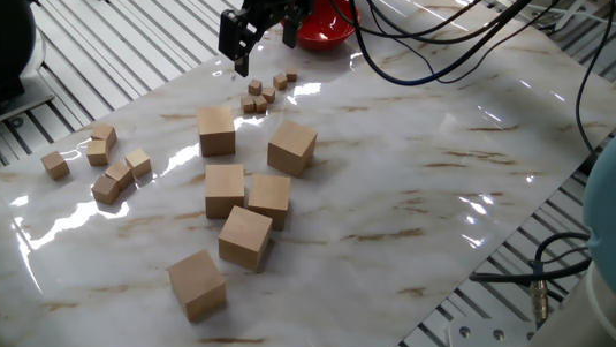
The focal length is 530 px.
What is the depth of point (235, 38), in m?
0.651
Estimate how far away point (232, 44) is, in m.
0.656
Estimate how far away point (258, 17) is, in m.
0.659
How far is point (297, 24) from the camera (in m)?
0.723
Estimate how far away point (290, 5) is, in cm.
67.2
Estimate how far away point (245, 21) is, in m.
0.684
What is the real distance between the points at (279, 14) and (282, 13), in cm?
0.6
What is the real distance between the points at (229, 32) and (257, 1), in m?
0.049
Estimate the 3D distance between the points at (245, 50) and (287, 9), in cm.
7.2
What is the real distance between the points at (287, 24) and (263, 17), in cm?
8.6
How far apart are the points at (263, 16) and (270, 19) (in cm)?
0.9
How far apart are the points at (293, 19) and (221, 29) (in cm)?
10.3
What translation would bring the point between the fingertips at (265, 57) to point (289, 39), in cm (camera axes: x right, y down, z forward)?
3.4, -2.6, 0.8
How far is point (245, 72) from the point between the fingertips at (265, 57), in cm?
4.8
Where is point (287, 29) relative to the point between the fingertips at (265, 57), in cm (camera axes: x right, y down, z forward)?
3.0, -3.8, 0.0
